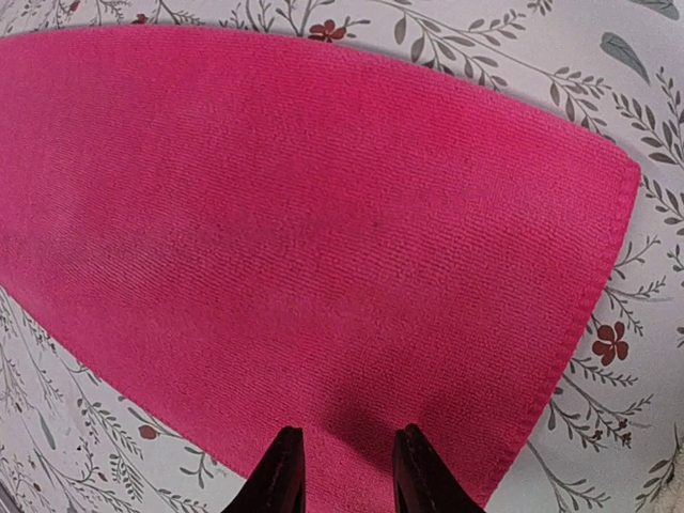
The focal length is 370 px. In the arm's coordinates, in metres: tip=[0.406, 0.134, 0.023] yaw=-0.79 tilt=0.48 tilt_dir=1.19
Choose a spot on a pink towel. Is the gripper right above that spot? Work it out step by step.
Pink towel: at (347, 245)
Spot straight below the gripper: (355, 425)
Offset right in the picture ≈ -0.002 m
Offset up in the picture ≈ 0.055 m
Picture right, in the arm's axes = (cos(yaw), sin(yaw)) = (cos(-0.79), sin(-0.79)) = (0.704, -0.710)
Picture up, in the arm's axes = (-sin(yaw), cos(yaw)) = (0.710, 0.704)
Move = offset right × picture right + offset up × picture up = -0.002 × (0.704, -0.710) + 0.055 × (0.710, 0.704) = (0.038, 0.040) m
Goal = tip + move = (0.406, 0.134) + (0.038, 0.040) = (0.444, 0.174) m
Distance to move = √(0.038² + 0.040²) = 0.055 m
Lined up (within 0.02 m)? 0.055 ≥ 0.02, so no
